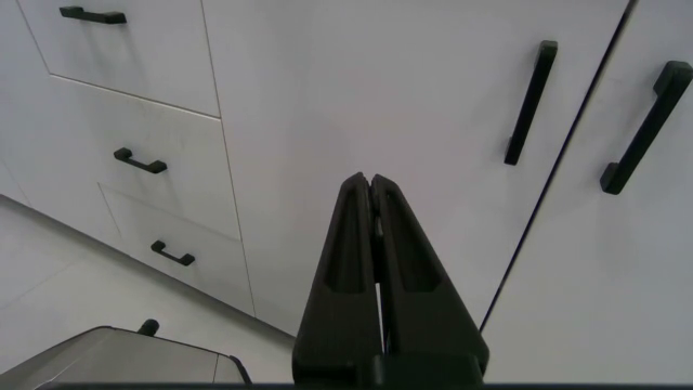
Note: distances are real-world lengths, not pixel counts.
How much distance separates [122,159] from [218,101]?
0.263 m

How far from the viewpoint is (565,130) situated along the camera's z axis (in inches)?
11.15

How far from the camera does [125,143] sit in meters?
0.587

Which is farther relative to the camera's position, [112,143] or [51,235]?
[51,235]

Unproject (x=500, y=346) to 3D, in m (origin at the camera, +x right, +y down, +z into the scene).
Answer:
(0.193, 0.188, 0.446)

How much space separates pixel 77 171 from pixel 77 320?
1.143 feet

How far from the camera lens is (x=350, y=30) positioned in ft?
1.073

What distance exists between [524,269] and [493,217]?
2.64 inches

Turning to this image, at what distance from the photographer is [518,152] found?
11.31 inches

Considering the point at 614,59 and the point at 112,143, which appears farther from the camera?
the point at 112,143

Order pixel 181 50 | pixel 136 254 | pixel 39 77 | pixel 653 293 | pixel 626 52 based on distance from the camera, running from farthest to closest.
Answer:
1. pixel 136 254
2. pixel 39 77
3. pixel 181 50
4. pixel 653 293
5. pixel 626 52

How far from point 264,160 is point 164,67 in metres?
0.178

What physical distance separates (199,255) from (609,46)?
0.667m

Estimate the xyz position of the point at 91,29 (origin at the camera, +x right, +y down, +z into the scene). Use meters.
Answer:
(-0.353, -0.232, 0.480)

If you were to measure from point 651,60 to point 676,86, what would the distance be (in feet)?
0.108

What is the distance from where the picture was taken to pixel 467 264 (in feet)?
1.326

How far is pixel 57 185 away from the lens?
810 millimetres

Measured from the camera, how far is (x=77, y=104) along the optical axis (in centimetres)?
59.3

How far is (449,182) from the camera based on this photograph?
14.26 inches

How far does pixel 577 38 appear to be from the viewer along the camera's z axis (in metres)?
0.250

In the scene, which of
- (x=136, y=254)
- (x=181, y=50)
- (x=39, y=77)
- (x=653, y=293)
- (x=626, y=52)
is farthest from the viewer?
(x=136, y=254)

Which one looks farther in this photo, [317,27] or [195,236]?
[195,236]

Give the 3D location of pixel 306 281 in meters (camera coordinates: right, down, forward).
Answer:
(-0.064, 0.133, 0.564)
